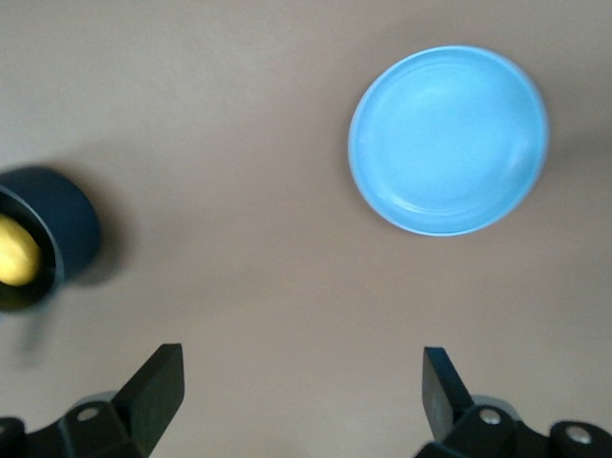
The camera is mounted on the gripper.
L/R of the pot at 66,227 w.r.t. gripper: Left
fingers to the pot at 66,227 forward along the approach axis: 31.4 cm
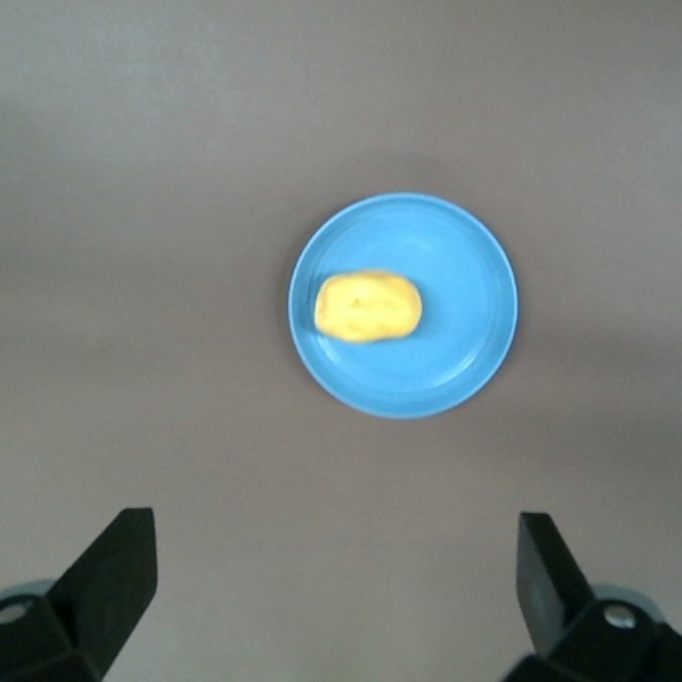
L/R of the plate at 459,348 w.r.t. gripper: Right
fingers to the plate at 459,348 forward along the approach axis: 39.7 cm
